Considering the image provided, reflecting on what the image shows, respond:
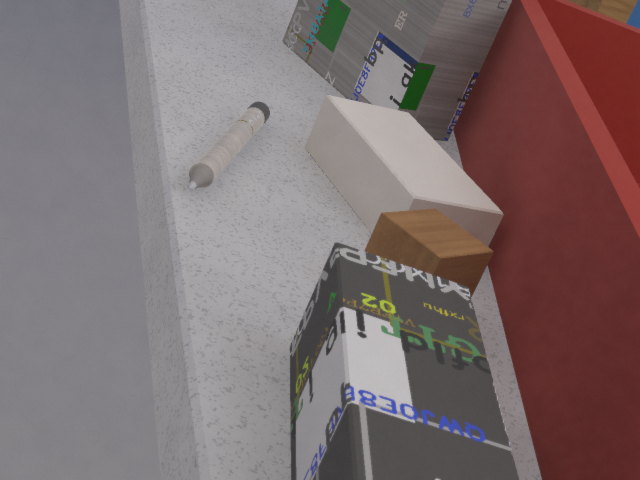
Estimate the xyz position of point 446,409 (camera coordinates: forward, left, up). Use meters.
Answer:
(0.349, -0.032, -0.042)

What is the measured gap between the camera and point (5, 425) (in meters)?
1.542

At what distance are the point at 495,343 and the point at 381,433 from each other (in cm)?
17.1

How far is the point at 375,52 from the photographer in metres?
0.655

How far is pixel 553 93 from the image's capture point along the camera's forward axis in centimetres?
54.5

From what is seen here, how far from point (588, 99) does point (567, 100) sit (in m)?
0.012

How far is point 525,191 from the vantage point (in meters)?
0.537

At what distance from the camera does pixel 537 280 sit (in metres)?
0.486

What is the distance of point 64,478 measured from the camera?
1.499 m

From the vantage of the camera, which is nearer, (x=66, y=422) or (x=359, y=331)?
(x=359, y=331)

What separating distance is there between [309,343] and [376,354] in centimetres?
4.5

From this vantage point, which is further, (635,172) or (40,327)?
(40,327)

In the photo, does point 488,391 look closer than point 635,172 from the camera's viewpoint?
Yes

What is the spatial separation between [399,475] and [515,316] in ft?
0.630

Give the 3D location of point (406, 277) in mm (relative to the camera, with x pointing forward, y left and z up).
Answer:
(411, -26, -11)

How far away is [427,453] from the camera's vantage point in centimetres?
32.6

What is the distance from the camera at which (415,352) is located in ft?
1.213
